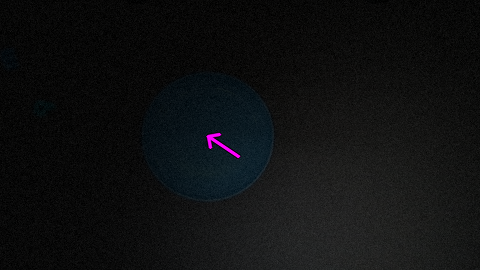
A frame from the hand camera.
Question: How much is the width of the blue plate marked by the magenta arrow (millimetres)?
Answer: Something like 198 millimetres.

